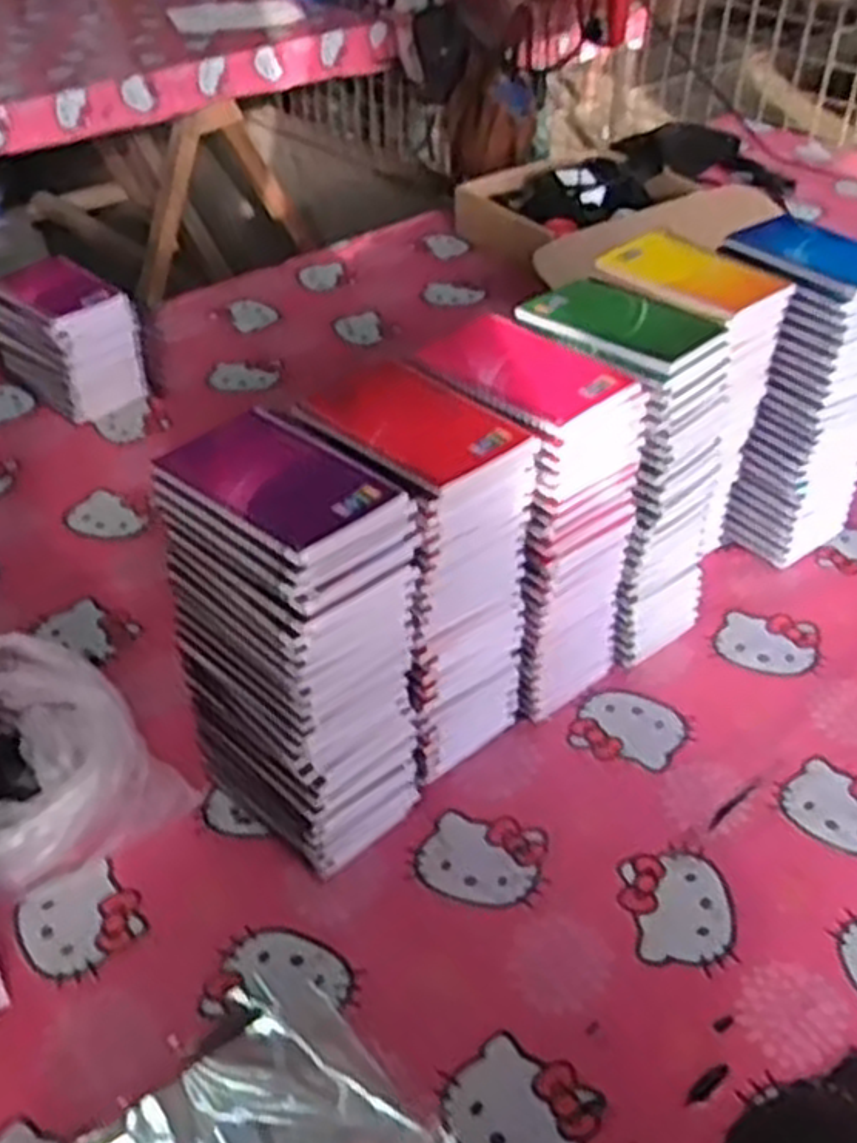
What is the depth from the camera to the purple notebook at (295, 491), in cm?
63.6
